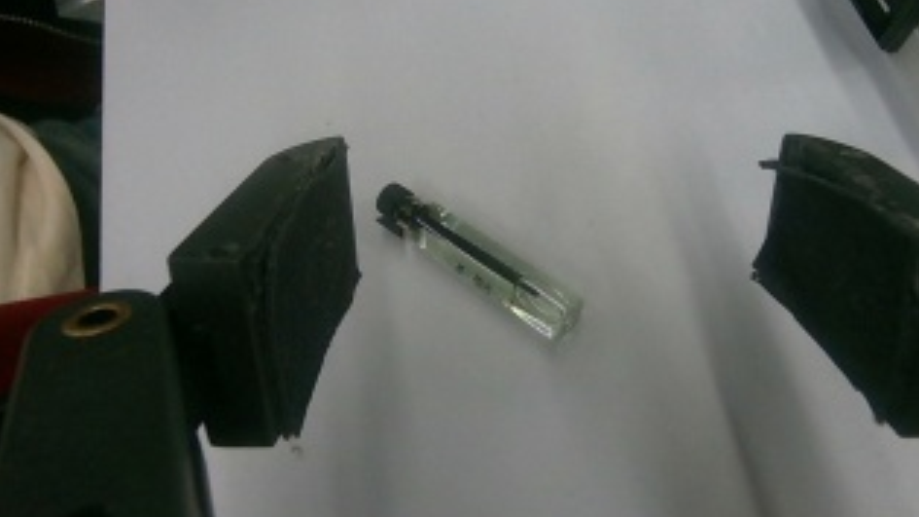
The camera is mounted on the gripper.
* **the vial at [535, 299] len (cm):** 5.2
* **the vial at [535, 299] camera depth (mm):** 131
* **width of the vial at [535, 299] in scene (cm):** 1.0
